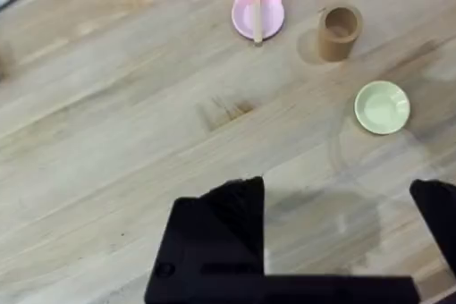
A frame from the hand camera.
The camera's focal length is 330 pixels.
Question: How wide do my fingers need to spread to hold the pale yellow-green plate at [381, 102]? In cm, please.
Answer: 7.8 cm

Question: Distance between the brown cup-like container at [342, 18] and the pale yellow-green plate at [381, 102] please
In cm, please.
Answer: 13.2 cm

